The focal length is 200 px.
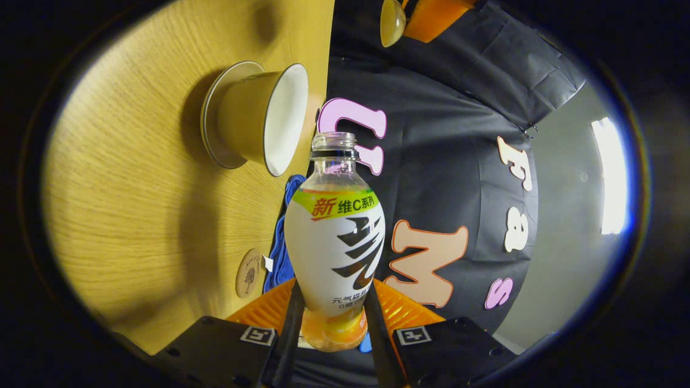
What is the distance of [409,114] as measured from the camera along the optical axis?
0.680 m

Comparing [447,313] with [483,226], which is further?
[483,226]

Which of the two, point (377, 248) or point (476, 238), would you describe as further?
point (476, 238)

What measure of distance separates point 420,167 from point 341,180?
2.071ft

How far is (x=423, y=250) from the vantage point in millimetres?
585

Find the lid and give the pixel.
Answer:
[392, 22]

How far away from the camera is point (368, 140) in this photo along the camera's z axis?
667 millimetres

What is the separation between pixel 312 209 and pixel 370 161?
59.0 cm

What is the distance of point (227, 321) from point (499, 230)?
902mm

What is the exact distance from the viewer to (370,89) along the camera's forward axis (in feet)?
2.239

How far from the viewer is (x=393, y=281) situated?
21.70 inches

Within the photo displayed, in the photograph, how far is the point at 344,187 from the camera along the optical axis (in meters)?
0.093

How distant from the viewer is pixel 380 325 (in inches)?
3.04

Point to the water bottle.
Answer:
[335,243]

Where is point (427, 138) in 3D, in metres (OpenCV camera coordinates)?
(0.319, -0.240, 0.672)

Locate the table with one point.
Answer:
[129, 214]

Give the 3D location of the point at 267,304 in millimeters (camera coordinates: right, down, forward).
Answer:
(-46, 76, 91)

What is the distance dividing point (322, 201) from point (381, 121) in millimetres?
683

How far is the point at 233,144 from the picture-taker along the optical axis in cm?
6.8

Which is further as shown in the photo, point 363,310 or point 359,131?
point 359,131
